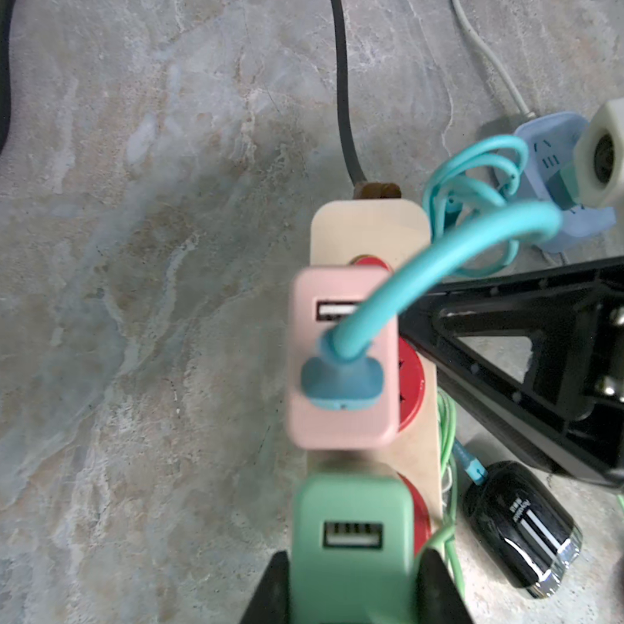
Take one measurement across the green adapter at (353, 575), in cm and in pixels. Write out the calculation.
Actual size ≈ 2.6 cm
Opposite edges: (290, 575), (415, 575)
Size in pixels = 415 - 290 = 125 px
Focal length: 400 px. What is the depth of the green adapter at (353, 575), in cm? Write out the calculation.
Depth = focal length · actual size / size in pixels = 400 · 2.6 / 125 = 8.3 cm
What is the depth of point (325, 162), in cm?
29.0
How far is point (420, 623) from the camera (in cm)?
8.0
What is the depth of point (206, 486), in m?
0.22
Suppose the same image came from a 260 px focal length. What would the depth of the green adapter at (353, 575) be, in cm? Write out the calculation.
Depth = focal length · actual size / size in pixels = 260 · 2.6 / 125 = 5.4 cm
